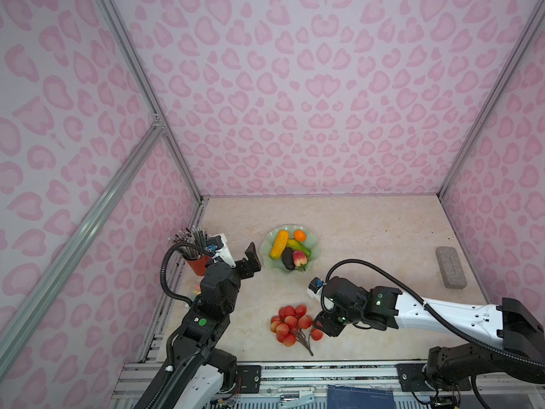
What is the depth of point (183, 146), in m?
1.054
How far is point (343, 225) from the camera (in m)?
1.124
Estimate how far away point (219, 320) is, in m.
0.540
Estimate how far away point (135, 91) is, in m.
0.838
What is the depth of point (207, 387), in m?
0.587
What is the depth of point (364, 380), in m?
0.756
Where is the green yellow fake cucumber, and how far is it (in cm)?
(295, 245), 100.1 cm
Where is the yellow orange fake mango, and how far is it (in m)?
(282, 240), 0.997 m
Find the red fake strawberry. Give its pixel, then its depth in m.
(299, 258), 0.937 m
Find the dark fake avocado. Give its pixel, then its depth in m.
(287, 253), 0.985 m
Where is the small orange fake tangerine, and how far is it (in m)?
(299, 234), 1.014 m
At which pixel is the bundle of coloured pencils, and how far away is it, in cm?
(196, 235), 92.4 cm
